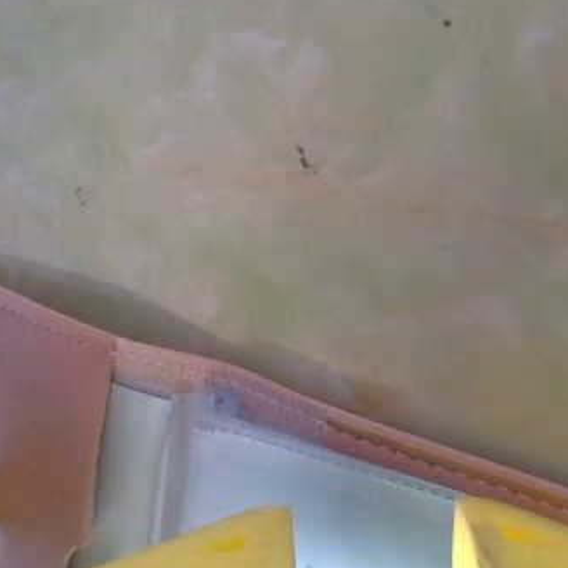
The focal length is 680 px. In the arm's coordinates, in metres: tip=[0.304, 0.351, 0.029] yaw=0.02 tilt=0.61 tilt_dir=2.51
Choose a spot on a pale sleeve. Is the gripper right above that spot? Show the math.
Pale sleeve: at (373, 511)
Where the gripper would land: (414, 496)
Error right in the picture: about -0.007 m
Error up in the picture: about -0.004 m
Picture right, in the arm's axes = (cos(yaw), sin(yaw)) = (cos(0.02), sin(0.02)) = (1.000, 0.020)
Picture up, in the arm's axes = (-sin(yaw), cos(yaw)) = (-0.020, 1.000)
Move = error right * picture right + error up * picture up = -0.007 * (1.000, 0.020) + (-0.004) * (-0.020, 1.000) = (-0.007, -0.004) m
Goal = tip + move = (0.304, 0.351) + (-0.007, -0.004) = (0.297, 0.347) m
Length of the move = sqrt((-0.007)^2 + (-0.004)^2) = 0.008 m
Lined up (within 0.02 m)? 0.008 < 0.02, so yes
